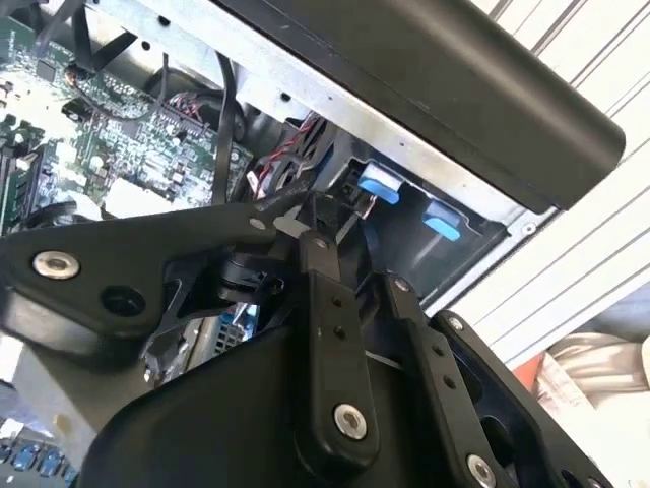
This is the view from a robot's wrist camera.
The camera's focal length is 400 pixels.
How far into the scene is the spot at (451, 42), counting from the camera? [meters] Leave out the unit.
0.116
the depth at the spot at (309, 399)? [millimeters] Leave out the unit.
65
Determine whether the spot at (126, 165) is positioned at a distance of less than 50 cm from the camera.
yes
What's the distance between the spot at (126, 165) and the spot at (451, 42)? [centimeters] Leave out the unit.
26.3
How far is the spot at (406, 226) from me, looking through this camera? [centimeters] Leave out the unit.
23.7
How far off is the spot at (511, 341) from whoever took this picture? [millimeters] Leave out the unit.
448
